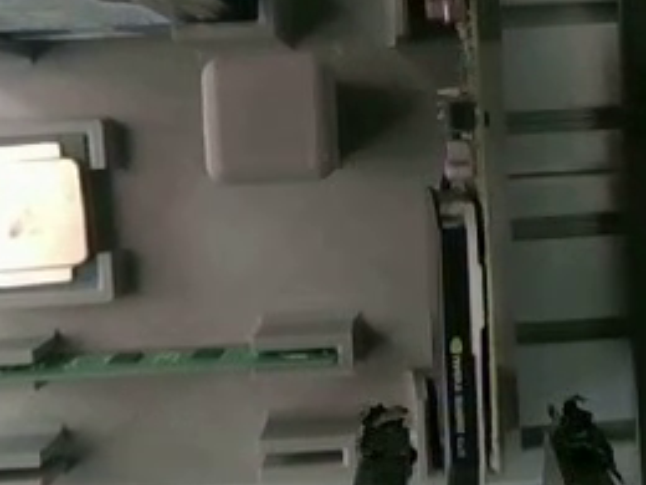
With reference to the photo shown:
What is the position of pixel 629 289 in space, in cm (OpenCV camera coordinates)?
(11.5, 1.8, 35.9)

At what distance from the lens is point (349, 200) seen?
0.36 metres

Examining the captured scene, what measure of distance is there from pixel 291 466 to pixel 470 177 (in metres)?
0.13

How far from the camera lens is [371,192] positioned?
1.189 feet

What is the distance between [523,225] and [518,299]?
28mm

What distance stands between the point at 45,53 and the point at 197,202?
0.08m

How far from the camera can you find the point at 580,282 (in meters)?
0.36

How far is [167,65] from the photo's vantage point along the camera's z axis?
1.183 feet

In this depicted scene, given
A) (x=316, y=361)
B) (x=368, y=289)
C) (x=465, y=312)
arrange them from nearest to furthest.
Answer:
1. (x=465, y=312)
2. (x=316, y=361)
3. (x=368, y=289)

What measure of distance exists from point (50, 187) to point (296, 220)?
8.7 cm

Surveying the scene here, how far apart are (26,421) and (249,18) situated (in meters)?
0.17

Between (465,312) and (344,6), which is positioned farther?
(344,6)

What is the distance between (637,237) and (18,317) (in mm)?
228

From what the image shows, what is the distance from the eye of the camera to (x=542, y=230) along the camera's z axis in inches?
14.26

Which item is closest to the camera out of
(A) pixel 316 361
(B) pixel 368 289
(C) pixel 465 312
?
(C) pixel 465 312

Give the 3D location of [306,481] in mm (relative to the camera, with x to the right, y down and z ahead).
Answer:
(-5, 85, 360)

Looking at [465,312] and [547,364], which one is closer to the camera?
[465,312]

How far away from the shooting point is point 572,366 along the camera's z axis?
1.203ft

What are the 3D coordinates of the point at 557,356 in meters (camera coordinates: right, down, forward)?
(0.089, 0.043, 0.367)

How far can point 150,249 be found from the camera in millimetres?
369

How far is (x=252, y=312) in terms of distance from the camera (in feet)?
1.22

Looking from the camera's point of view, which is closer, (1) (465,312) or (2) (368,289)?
(1) (465,312)

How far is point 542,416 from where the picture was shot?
36.9 cm
